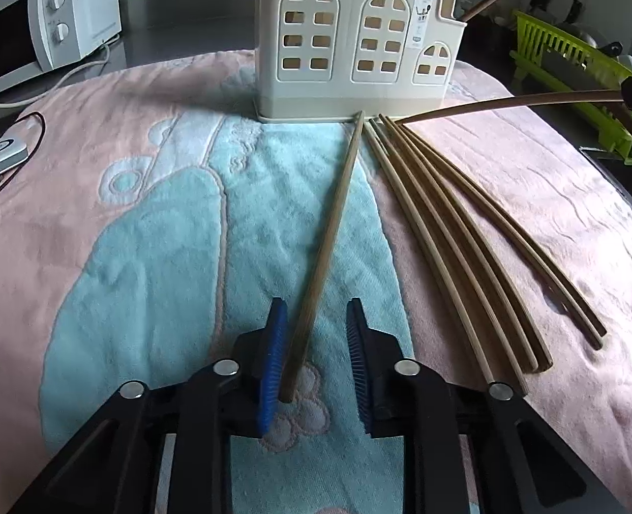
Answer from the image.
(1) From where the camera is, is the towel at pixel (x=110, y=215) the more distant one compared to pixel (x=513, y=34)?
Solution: no
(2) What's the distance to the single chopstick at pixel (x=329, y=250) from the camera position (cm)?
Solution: Close to 16 cm.
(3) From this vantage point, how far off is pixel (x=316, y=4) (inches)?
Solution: Maybe 7 in.
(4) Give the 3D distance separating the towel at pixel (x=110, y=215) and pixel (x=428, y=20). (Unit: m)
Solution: About 0.29 m, straight-line.
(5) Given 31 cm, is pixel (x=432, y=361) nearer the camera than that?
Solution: yes
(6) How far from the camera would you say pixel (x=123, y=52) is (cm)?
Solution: Approximately 46 cm.
